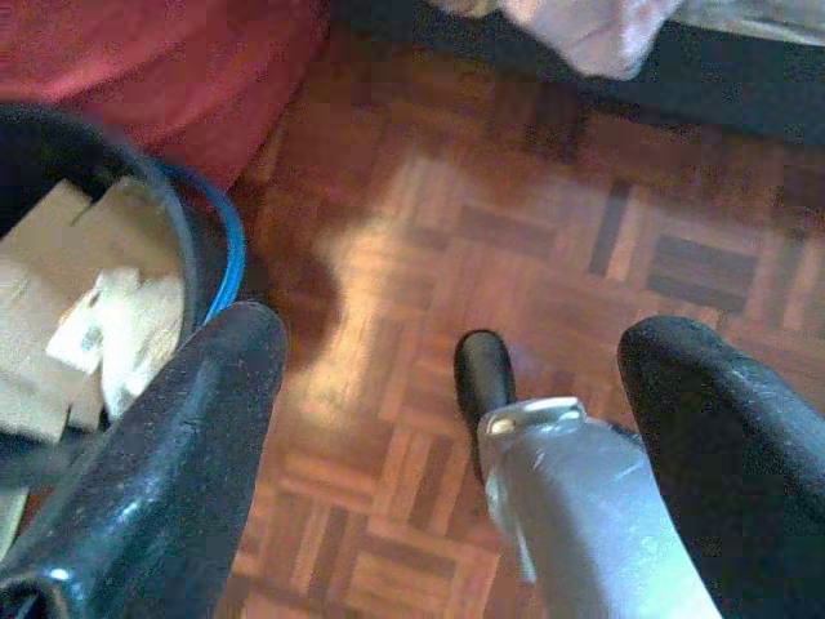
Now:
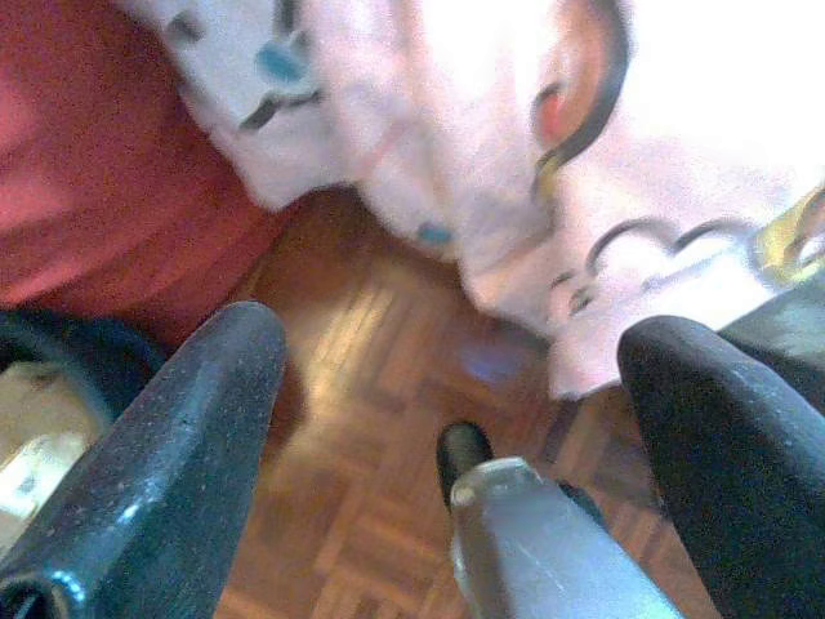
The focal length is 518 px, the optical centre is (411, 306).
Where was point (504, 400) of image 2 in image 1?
[545, 218]
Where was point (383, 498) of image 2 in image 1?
[437, 336]
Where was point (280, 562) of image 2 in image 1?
[346, 414]
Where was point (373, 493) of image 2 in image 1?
[426, 332]
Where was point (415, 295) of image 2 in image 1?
[439, 128]
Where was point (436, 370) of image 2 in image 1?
[471, 200]
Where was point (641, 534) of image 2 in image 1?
hidden
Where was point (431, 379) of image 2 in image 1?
[467, 210]
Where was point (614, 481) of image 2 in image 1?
[670, 282]
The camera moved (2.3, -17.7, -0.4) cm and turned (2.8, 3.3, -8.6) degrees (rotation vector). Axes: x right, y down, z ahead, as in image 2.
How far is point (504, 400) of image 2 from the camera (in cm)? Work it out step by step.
Same point in image 1: (545, 218)
Lens distortion: small
Without the rotation = (545, 218) rotated by (-2.8, -3.3, 8.6) degrees = (522, 263)
Disparity in y = 263 − 400 = -137 px
Pixels from centre = 263 − 306 = -43 px
Depth = (focal length × move down − pixels from centre × move ahead) ÷ disparity = (518 × (-17.7) − (-43) × (-0.4)) ÷ (-137) = (-9168.6 − 17.2) ÷ (-137) = -9185.8 ÷ (-137) = 67.0 cm
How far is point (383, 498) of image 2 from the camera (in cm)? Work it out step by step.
Same point in image 1: (437, 336)
Lens distortion: small
Without the rotation = (437, 336) rotated by (-2.8, -3.3, 8.6) degrees = (401, 363)
Disparity in y = 363 − 498 = -135 px
Pixels from centre = 363 − 306 = 57 px
Depth = (focal length × move down − pixels from centre × move ahead) ÷ disparity = (518 × (-17.7) − 57 × (-0.4)) ÷ (-135) = (-9168.6 − (-22.8)) ÷ (-135) = -9145.8 ÷ (-135) = 67.7 cm
